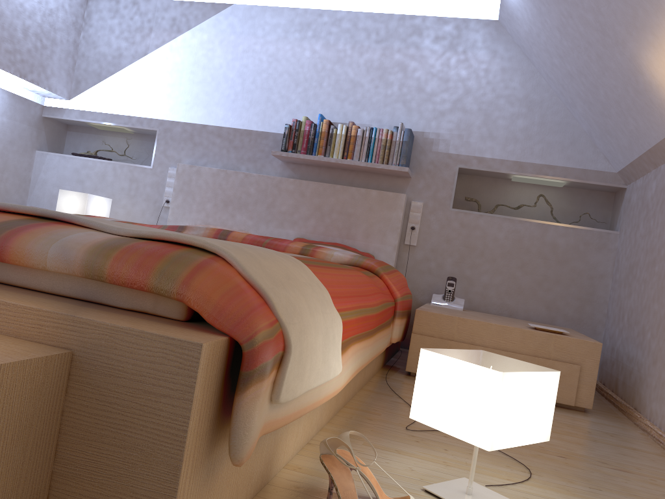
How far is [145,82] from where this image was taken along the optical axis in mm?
4306

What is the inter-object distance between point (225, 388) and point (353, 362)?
0.79 m

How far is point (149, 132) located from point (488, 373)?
12.7 ft

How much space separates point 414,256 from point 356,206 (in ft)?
1.63

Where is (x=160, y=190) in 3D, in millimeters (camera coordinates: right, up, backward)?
(-1262, 437, -4232)

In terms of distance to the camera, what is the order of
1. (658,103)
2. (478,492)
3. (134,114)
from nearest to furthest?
(478,492), (658,103), (134,114)

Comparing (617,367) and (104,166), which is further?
(104,166)

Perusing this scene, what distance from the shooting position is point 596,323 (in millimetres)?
3504

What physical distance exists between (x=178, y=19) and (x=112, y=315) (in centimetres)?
387

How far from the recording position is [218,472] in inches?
38.1

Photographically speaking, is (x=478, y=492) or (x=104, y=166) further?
(x=104, y=166)

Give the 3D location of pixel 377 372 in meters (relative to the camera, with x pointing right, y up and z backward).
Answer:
(0.22, -0.59, -2.78)

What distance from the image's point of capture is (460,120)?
376 cm

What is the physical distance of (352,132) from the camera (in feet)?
12.2

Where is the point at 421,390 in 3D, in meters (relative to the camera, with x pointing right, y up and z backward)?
(0.21, -0.33, -1.36)

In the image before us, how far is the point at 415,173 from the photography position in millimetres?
3807

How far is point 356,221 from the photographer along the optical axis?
3.78 metres

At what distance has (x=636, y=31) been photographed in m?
2.30

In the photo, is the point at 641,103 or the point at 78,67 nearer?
the point at 641,103

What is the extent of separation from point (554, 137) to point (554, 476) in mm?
2512

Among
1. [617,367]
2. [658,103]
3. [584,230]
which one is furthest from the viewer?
[584,230]

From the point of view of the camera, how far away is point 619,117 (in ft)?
9.76

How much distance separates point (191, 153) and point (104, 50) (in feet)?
3.66
